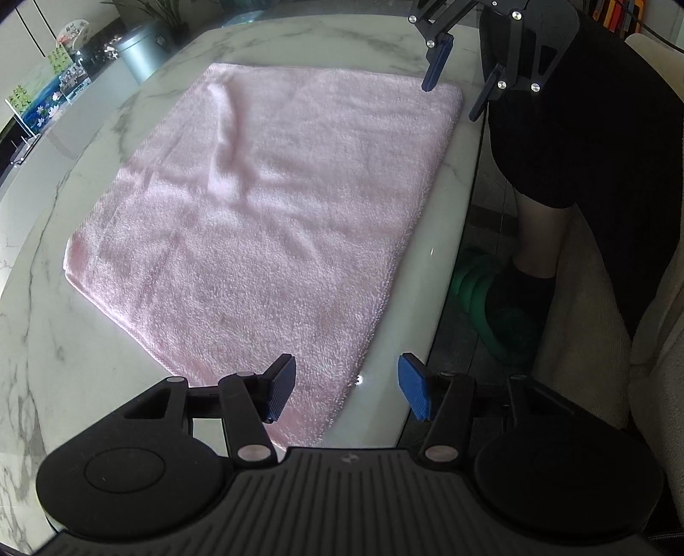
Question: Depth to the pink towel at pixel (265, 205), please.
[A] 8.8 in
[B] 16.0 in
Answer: A

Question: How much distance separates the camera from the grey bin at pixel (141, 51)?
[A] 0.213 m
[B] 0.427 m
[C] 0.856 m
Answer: C

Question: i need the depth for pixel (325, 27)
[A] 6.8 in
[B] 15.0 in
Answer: B

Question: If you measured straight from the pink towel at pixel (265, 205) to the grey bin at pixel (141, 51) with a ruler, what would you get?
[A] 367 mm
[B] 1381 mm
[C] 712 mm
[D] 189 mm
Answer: B

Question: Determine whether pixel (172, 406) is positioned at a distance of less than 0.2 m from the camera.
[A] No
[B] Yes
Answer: B

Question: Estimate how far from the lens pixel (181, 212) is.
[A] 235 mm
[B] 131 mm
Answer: A

